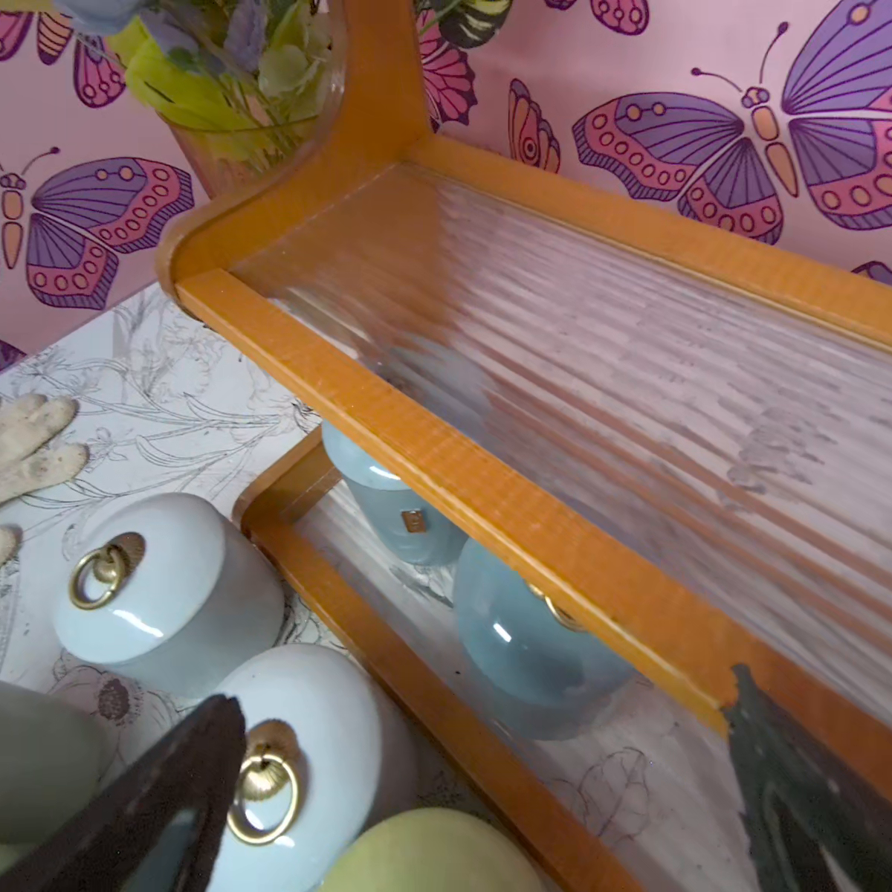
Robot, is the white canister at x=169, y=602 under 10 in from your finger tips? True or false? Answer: True.
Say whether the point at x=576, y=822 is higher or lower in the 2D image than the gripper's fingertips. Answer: Lower.
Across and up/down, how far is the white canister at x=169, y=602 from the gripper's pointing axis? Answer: Left 5.2 in; down 2.5 in.
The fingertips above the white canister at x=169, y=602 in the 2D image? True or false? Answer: False.
